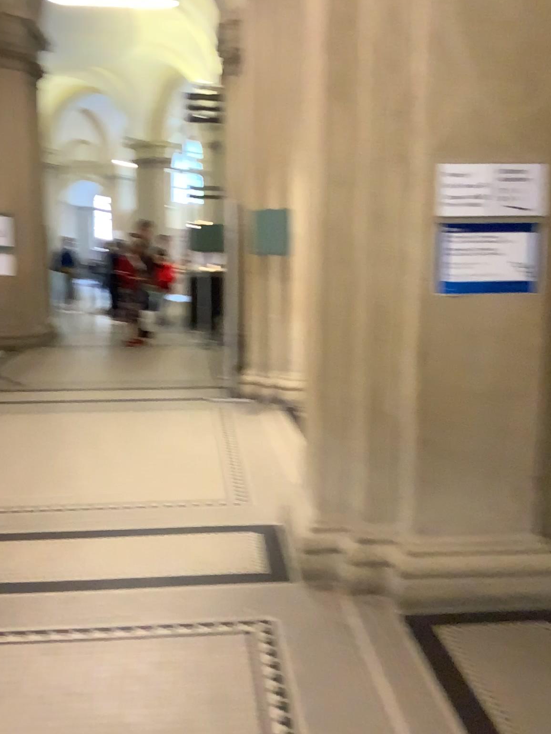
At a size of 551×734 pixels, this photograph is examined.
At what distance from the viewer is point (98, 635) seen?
2950 mm

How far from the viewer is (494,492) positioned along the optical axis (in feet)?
10.6

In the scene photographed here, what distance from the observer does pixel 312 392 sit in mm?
3496

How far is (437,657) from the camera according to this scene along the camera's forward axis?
2827 millimetres

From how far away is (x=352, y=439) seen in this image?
3380 millimetres

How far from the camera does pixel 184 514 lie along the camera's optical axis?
4.31 meters

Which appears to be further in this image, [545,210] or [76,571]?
[76,571]

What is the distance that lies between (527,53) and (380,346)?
1284 millimetres

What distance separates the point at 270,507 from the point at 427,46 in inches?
102

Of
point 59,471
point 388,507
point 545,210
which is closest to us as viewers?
point 545,210

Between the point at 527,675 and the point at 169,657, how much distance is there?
1273 mm

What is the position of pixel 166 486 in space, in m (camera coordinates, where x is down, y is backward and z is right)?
(0.73, -4.67, -0.67)

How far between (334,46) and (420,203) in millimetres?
780

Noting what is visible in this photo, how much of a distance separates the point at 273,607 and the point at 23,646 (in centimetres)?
100

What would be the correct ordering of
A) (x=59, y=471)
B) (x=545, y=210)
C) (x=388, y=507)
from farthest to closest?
(x=59, y=471) → (x=388, y=507) → (x=545, y=210)

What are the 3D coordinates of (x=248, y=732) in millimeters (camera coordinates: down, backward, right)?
(1133, -2386, -84)

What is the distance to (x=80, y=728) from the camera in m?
2.38

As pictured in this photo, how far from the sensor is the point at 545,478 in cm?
337

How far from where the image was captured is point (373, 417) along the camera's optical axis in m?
3.31

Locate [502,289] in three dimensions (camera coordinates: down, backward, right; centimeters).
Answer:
(-31, -309, 92)

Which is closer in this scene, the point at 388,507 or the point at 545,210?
the point at 545,210

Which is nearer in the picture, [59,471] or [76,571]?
[76,571]

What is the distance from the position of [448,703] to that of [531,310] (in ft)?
5.03
